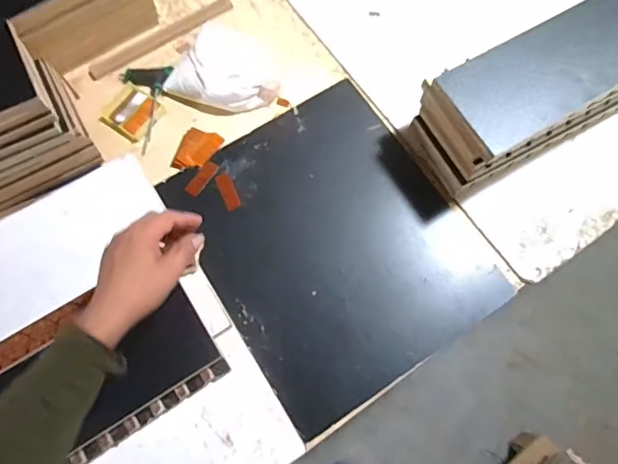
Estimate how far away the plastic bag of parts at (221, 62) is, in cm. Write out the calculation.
Edge pixels: (177, 63), (276, 97)
Physical span ~ 14.8 cm
Span in pixels = sqrt((276 - 177)**2 + (97 - 63)**2) = 105 px
Focal length ~ 460 px
Distance from the camera = focal length * physical span / span in pixels = 460 * 14.8 / 105 = 64.8 cm
